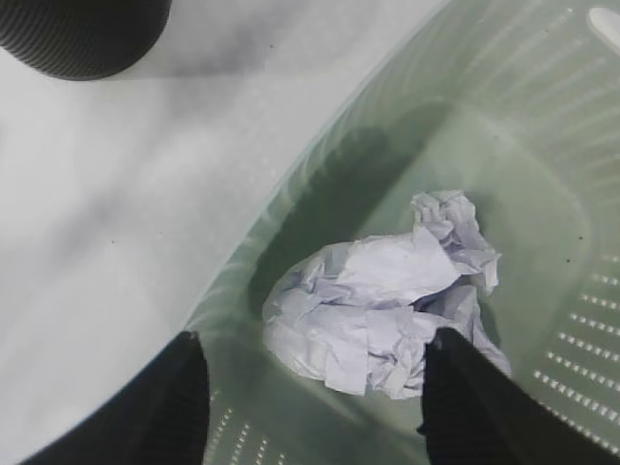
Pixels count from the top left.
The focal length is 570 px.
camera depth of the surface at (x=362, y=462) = 26.1 cm
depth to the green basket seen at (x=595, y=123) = 23.4 cm
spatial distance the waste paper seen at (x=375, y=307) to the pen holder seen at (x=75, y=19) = 14.9 cm
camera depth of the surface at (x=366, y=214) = 26.3 cm
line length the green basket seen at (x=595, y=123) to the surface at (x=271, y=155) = 13.9 cm
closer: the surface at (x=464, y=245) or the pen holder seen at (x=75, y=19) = the pen holder seen at (x=75, y=19)
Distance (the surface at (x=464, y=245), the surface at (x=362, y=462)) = 11.1 cm
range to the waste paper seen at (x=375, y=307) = 22.3 cm
